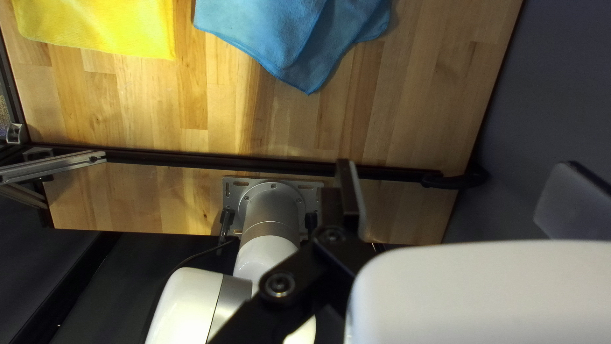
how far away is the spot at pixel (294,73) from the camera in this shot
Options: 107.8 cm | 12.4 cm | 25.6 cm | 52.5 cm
52.5 cm

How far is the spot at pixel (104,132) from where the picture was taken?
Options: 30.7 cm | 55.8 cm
55.8 cm

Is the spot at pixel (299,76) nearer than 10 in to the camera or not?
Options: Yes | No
No

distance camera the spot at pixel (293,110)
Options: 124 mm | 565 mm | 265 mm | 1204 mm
565 mm

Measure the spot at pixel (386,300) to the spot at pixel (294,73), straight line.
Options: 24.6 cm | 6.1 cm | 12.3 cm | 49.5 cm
49.5 cm

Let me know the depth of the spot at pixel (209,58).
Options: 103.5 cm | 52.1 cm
52.1 cm

